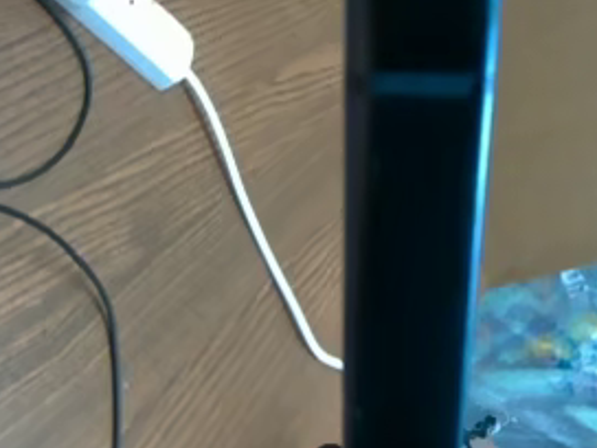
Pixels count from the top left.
Along the viewing direction, how far away is the spot at 308,330? A rough figure will do.
About 71 cm.
distance from the spot at 209,317 to the phone at 424,161? A rough figure will do.
Around 58 cm.
Is the separation between the phone at 424,161 and the camera under 8 cm?
yes
In terms of depth, which comes first from the camera: the spot at 174,71 or the spot at 279,143?
Looks like the spot at 174,71.
